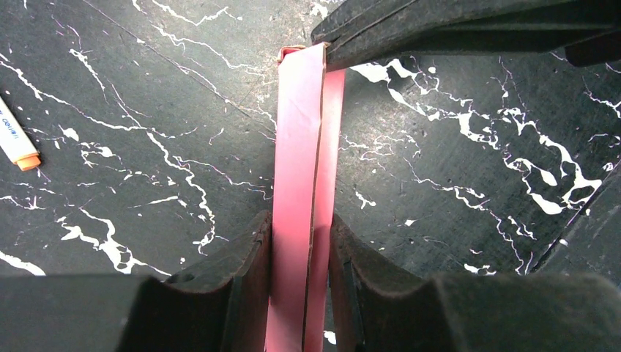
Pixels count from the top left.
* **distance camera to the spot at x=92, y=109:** 18.6 centimeters
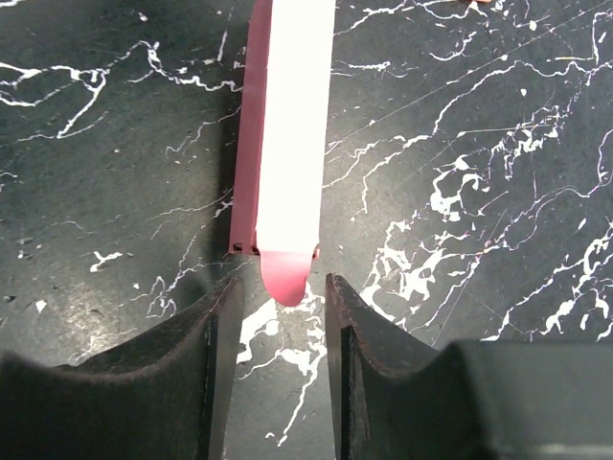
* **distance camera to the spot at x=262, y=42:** 15.4 centimeters
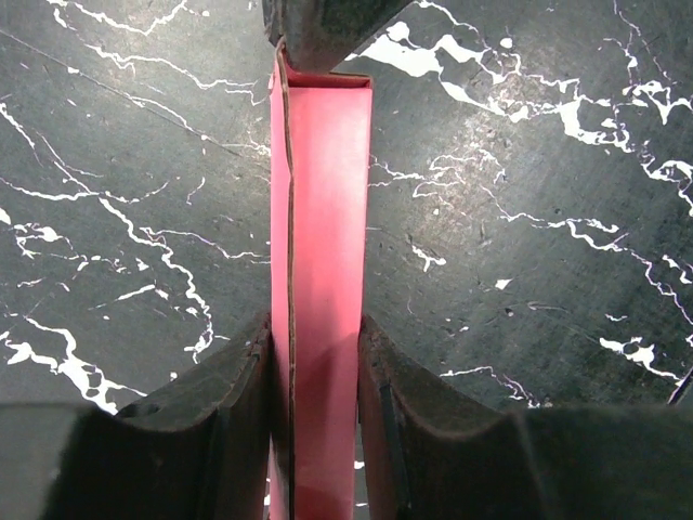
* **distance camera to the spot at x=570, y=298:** 20.8 centimeters
